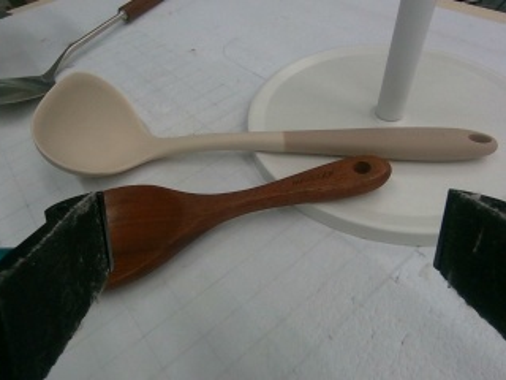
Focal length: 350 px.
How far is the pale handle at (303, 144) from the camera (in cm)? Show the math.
Actual size ≈ 21.6 cm
Opposite edges: (160, 144), (495, 144)
Size in the image = 495 − 160 = 335 px
Distance from the camera = focal length × actual size / size in the image = 350 × 21.6 / 335 = 22.6 cm
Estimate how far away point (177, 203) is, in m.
0.206
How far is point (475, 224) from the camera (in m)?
0.079
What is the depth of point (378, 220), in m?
0.193
